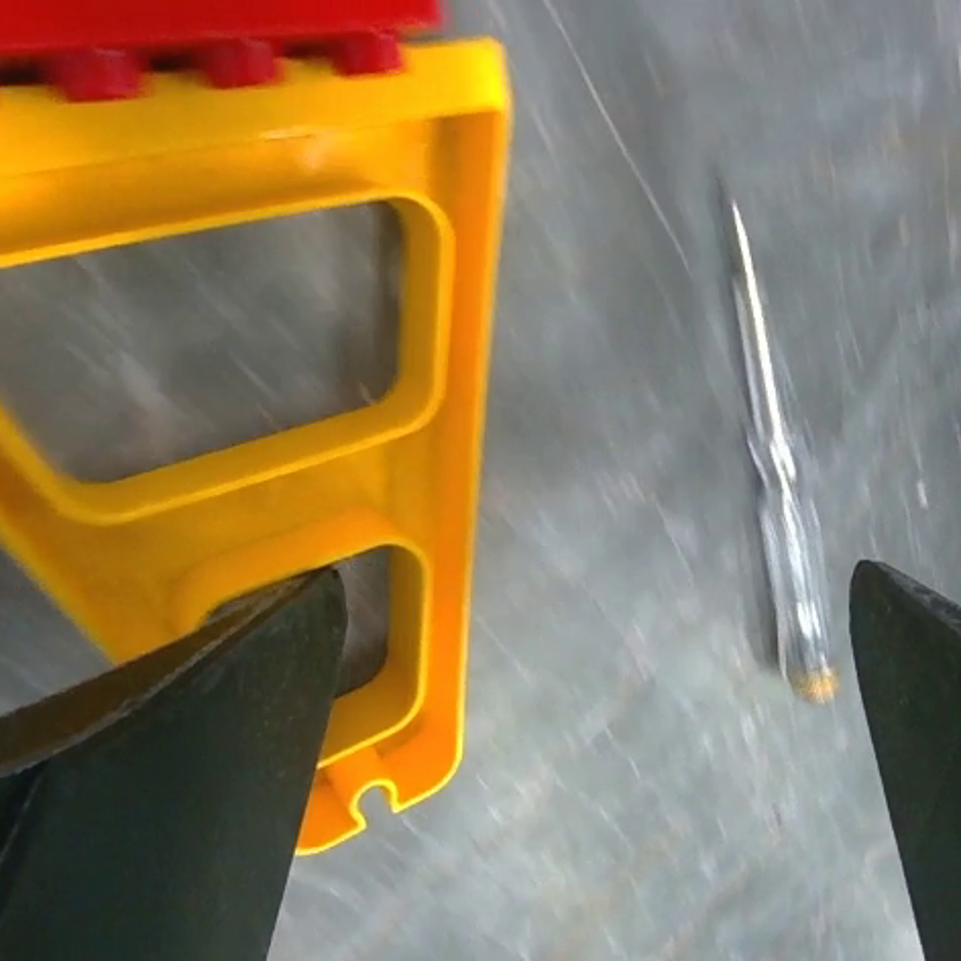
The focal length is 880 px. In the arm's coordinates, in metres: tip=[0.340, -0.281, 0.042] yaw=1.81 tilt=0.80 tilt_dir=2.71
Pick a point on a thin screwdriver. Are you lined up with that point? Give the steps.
Thin screwdriver: at (790, 532)
Going straight down, the gripper lands at: (507, 532)
Offset right in the image ~ 0.079 m
Offset up in the image ~ -0.017 m
Image right, in the arm's axes = (cos(yaw), sin(yaw)) = (cos(1.81), sin(1.81)) = (-0.237, 0.972)
Image up, in the arm's axes = (-sin(yaw), cos(yaw)) = (-0.972, -0.237)
Move = offset right * image right + offset up * image up = 0.079 * (-0.237, 0.972) + (-0.017) * (-0.972, -0.237) = (-0.002, 0.081) m
Target = tip + move = (0.340, -0.281) + (-0.002, 0.081) = (0.338, -0.200) m
Distance to move = sqrt((-0.002)**2 + 0.081**2) = 0.081 m
Lined up (within 0.02 m)? 0.081 >= 0.02, so no
